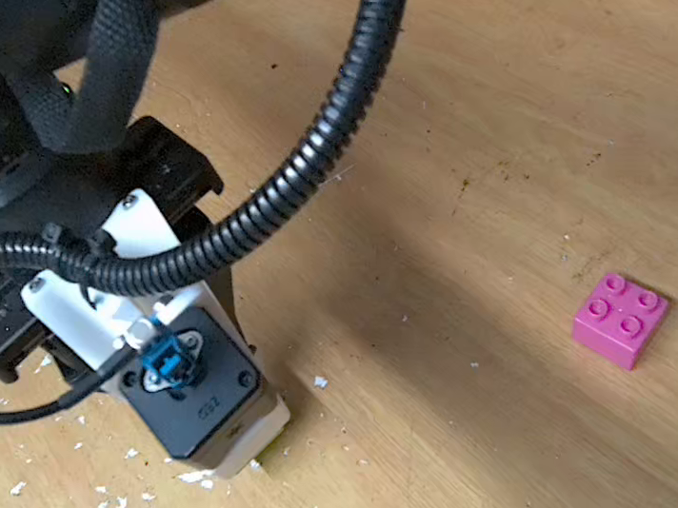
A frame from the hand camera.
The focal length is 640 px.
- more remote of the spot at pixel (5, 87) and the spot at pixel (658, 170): The spot at pixel (658, 170).
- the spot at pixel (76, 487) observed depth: 34 centimetres.
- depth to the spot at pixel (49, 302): 19 centimetres.
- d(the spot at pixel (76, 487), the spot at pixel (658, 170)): 37 centimetres.
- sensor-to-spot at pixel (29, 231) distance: 20 centimetres.
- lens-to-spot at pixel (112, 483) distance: 34 centimetres.
